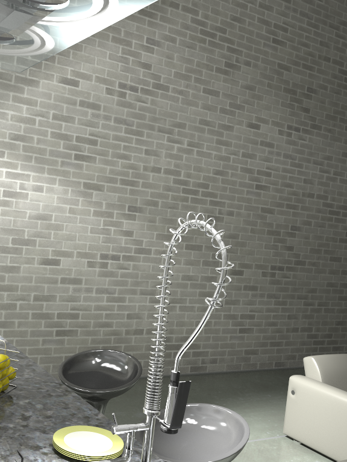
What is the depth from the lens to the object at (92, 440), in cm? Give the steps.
Opposite edges: (52, 443), (124, 444)
Actual size across the line of sight: about 21.7 cm
Size in the image = sqrt((124 - 52)^2 + (444 - 443)^2) = 72 px
Focal length: about 530 px
Distance = focal length * actual size / size in the image = 530 * 21.7 / 72 = 159.7 cm
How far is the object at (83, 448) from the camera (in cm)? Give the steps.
Opposite edges: (53, 446), (123, 446)
Actual size across the line of sight: about 21.4 cm
Size in the image = 123 - 53 = 70 px
Distance = focal length * actual size / size in the image = 530 * 21.4 / 70 = 162.0 cm
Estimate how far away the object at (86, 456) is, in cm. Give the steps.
Opposite edges: (53, 447), (122, 453)
Actual size across the line of sight: about 21.1 cm
Size in the image = sqrt((122 - 53)^2 + (453 - 447)^2) = 69 px
Distance = focal length * actual size / size in the image = 530 * 21.1 / 69 = 162.1 cm
